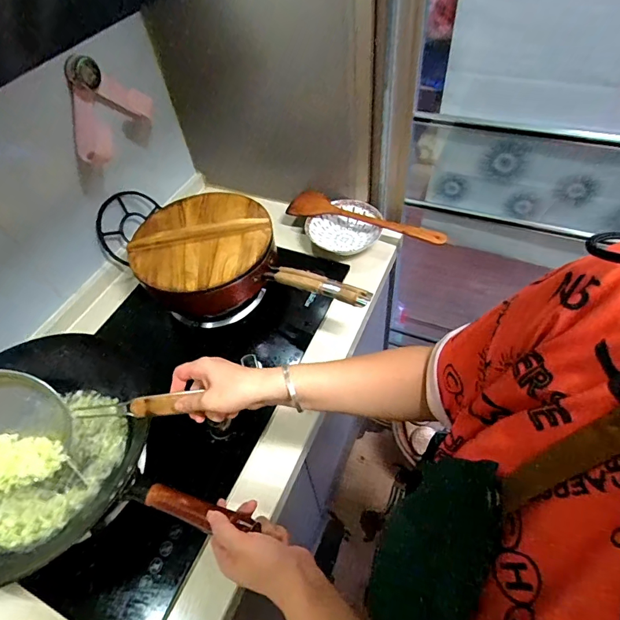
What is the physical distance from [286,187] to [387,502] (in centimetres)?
107.7

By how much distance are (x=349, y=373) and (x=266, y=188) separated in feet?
2.929

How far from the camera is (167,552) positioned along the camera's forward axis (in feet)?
2.016

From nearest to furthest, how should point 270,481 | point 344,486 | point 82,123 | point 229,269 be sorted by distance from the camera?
point 270,481, point 229,269, point 82,123, point 344,486

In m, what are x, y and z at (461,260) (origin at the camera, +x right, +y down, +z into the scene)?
(0.633, -0.207, 1.736)

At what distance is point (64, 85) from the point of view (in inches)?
31.01

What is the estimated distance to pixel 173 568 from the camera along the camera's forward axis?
59.8 centimetres

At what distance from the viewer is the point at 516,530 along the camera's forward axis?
261mm

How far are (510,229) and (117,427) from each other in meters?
0.888

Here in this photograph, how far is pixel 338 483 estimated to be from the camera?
141.3cm

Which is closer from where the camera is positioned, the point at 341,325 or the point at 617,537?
the point at 617,537

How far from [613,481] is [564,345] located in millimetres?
79

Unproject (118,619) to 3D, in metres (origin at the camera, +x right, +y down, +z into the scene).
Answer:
(-0.262, 0.422, 0.566)

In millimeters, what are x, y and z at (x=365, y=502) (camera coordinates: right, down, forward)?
(188, 647, 1394)

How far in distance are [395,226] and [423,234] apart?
61 millimetres

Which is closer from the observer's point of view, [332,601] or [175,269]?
[332,601]

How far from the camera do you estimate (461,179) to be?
909mm

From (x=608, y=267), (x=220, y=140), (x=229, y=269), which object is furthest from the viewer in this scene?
(x=220, y=140)

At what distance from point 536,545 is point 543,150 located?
0.768 meters

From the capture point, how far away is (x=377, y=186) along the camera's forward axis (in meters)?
1.057

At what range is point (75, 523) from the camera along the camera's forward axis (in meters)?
0.555

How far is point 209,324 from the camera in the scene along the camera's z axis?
85.9cm

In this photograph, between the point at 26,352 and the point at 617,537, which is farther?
the point at 26,352
